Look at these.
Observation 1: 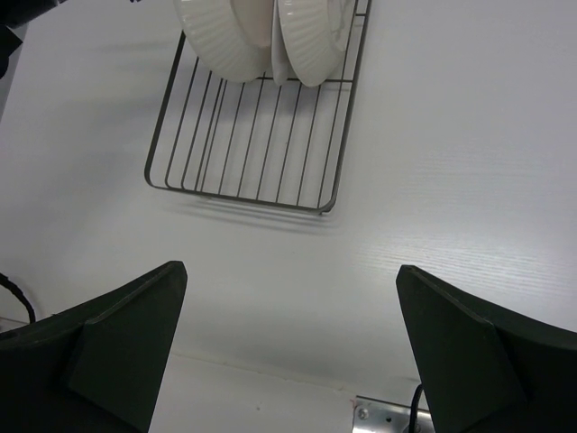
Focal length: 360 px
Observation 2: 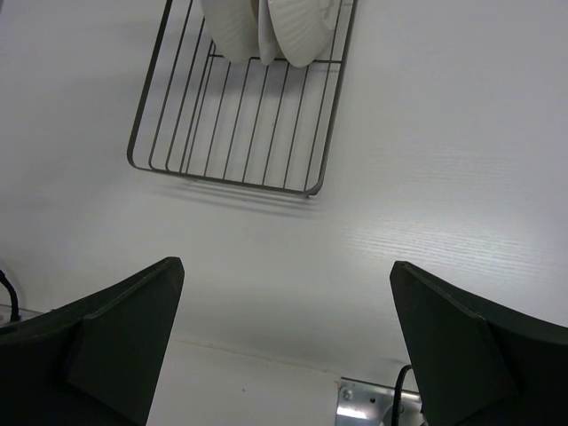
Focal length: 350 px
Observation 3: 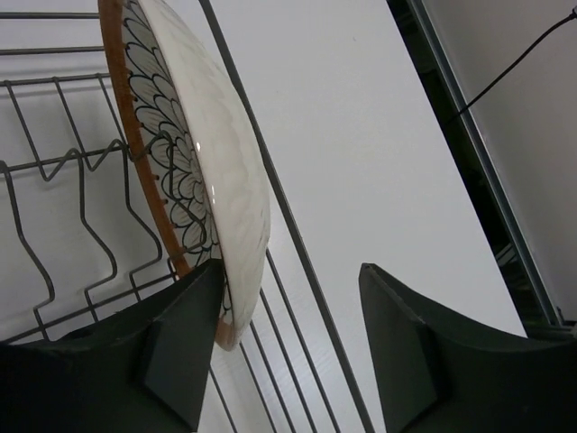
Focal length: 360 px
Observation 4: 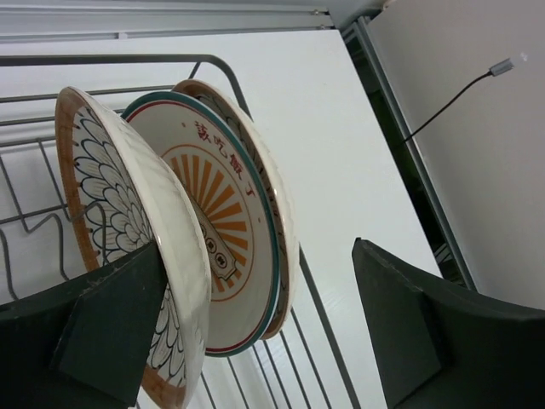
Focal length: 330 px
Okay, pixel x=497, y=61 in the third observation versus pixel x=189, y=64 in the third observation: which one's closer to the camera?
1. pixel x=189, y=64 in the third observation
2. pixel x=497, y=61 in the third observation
1

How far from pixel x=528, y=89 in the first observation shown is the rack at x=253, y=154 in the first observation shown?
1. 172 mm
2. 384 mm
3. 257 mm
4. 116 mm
2

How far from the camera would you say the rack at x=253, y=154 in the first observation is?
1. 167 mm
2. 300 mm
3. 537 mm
3

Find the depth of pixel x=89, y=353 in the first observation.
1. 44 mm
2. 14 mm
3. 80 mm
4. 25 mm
3

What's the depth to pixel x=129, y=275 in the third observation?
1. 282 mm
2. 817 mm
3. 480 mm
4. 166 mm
1

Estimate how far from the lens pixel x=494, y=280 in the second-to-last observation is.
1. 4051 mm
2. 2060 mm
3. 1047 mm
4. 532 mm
4

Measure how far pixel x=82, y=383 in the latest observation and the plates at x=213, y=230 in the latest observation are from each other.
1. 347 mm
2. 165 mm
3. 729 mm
2

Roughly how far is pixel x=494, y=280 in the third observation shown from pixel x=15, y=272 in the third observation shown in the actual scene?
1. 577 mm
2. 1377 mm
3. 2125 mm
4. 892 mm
1

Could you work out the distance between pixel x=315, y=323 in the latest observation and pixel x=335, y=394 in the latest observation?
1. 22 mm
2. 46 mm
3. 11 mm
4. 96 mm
4

